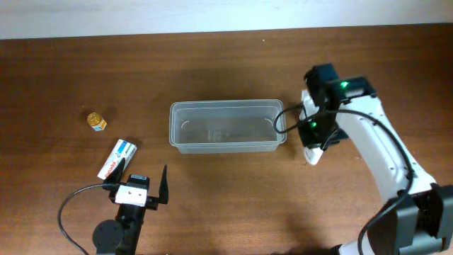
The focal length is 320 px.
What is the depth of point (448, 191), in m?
0.43
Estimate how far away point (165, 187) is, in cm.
71.6
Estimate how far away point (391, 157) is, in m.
0.47
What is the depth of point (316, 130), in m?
0.69
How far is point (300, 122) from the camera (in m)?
0.74
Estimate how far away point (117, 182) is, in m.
0.75
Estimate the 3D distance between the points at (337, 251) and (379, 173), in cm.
29.1
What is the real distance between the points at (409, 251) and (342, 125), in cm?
21.5
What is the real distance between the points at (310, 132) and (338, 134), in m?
0.06
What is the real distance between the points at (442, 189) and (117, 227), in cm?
52.9
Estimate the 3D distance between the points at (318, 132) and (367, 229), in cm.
24.1
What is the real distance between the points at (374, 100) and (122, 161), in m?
0.54
